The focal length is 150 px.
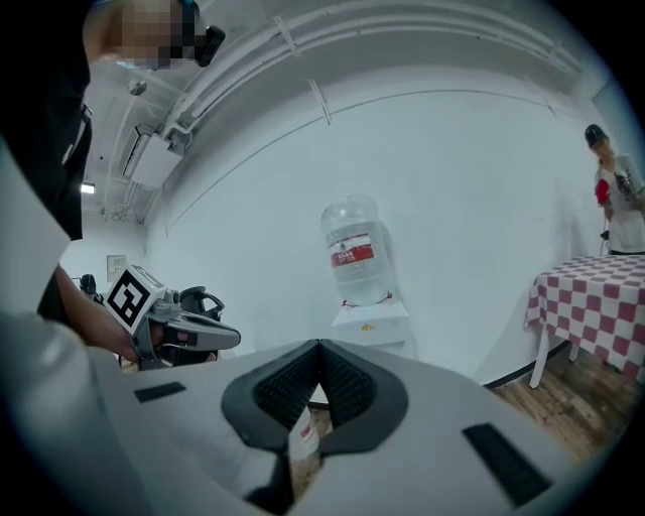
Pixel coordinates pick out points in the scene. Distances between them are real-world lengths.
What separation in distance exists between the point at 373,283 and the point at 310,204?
0.60 meters

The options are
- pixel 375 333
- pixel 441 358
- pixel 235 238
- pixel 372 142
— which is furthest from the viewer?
pixel 235 238

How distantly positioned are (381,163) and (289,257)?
0.78 meters

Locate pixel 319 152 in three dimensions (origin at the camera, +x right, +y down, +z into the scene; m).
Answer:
(-0.023, -0.696, 0.870)

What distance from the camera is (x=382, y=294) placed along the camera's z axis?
0.59 meters

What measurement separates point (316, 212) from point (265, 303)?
71.0 centimetres

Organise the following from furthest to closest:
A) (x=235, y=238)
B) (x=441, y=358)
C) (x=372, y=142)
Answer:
(x=235, y=238) > (x=372, y=142) > (x=441, y=358)

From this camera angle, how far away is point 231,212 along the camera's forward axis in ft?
3.71

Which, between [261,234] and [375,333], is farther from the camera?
[261,234]

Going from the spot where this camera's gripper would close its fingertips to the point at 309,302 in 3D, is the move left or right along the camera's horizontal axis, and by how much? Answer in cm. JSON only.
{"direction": "left", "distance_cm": 7.5}

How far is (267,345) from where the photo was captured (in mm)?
1019

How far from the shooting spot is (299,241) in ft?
3.01

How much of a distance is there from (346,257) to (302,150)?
84.0cm

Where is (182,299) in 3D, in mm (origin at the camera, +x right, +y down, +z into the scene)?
(-594, 169, 499)

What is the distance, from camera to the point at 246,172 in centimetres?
107.8

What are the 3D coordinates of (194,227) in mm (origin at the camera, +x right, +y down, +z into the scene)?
(-1420, -358, 1360)

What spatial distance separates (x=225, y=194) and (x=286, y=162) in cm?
66.3

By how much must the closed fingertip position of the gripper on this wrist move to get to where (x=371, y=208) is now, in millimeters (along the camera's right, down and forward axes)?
(208, -270, 498)

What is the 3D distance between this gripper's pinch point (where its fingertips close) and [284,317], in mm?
949

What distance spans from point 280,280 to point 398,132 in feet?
3.92

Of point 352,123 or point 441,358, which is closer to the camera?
point 441,358

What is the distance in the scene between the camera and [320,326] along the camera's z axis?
87.6 cm

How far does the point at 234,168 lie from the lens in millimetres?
1132

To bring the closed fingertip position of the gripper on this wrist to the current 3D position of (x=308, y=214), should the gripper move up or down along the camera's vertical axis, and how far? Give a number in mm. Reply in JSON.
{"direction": "up", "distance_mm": 330}

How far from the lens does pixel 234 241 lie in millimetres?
1117

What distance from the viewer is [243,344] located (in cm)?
111.3
